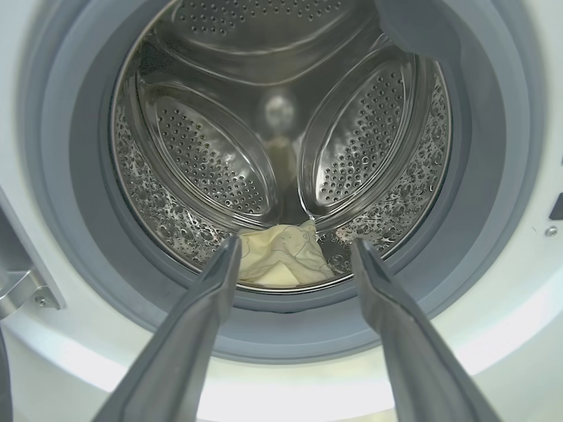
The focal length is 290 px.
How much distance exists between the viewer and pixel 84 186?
0.201 m

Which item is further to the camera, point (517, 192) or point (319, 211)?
point (319, 211)

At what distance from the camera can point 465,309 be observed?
24.8cm

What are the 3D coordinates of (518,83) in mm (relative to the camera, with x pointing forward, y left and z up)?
(147, -132, 71)

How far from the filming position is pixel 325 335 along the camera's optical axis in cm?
26.9

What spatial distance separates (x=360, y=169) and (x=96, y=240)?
1.537ft

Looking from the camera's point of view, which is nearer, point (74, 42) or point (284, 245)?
point (74, 42)

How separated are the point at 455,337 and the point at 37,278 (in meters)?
0.354

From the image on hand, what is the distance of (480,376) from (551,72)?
0.270 meters

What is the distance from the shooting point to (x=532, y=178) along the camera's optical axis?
0.182m

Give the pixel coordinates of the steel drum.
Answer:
[202,152]

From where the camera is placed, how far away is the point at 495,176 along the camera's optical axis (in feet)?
0.599

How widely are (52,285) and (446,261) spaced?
1.006 ft

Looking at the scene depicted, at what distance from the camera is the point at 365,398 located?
0.979 feet

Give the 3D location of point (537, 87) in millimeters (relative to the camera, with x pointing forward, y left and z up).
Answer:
(151, -147, 71)

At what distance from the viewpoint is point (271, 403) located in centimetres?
30.5

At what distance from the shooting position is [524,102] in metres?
0.153

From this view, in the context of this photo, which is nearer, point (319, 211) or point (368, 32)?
point (368, 32)
